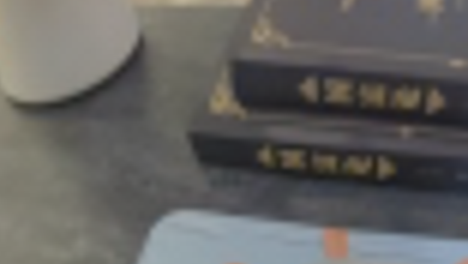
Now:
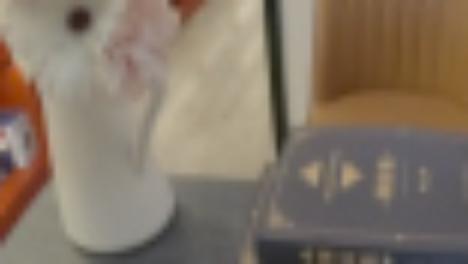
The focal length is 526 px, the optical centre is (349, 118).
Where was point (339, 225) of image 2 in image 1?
[361, 43]
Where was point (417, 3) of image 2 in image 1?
out of view
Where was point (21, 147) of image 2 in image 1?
hidden
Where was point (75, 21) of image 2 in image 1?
out of view
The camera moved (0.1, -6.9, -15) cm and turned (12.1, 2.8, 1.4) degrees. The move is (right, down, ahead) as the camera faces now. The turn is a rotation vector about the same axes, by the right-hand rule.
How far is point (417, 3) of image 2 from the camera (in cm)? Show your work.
In image 1: out of view, so can't triangulate
Depth by eye ≈ 122.4 cm
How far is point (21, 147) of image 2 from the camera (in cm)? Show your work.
In image 1: hidden, so can't triangulate
Depth by eye ≈ 167.8 cm
